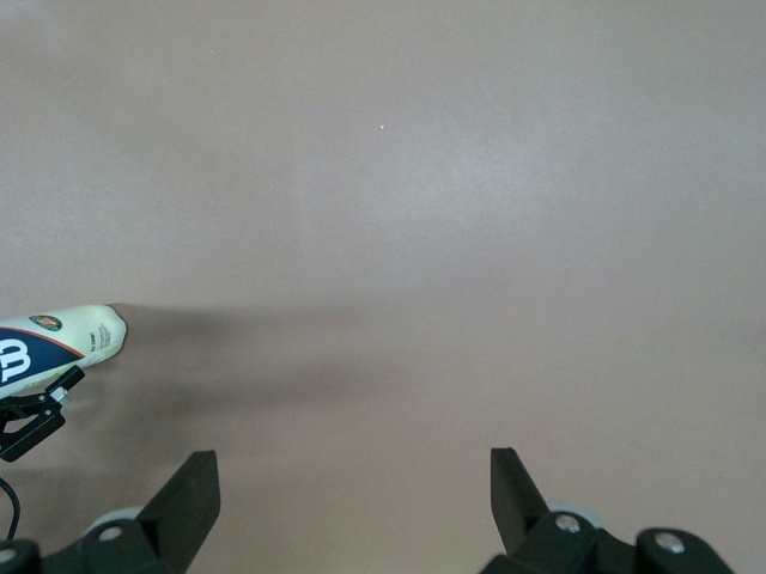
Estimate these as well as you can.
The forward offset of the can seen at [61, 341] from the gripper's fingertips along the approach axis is 307 millimeters.
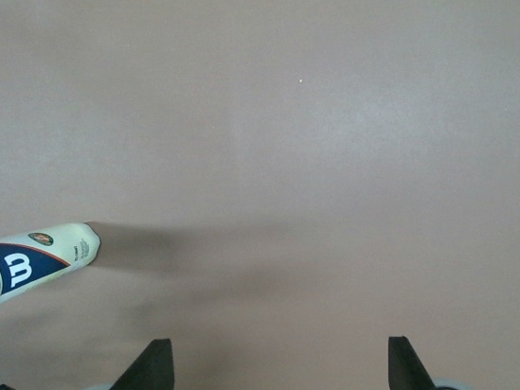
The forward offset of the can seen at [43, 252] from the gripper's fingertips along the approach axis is 300 millimeters.
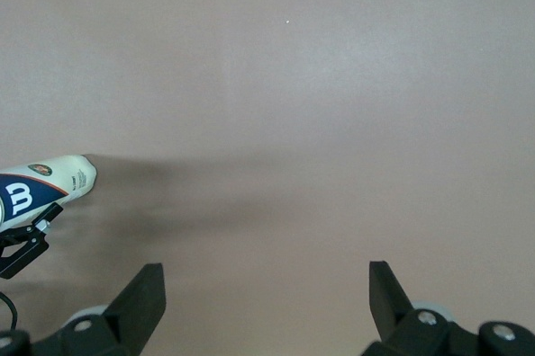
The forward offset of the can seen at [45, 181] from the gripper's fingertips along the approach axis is 306 millimeters.
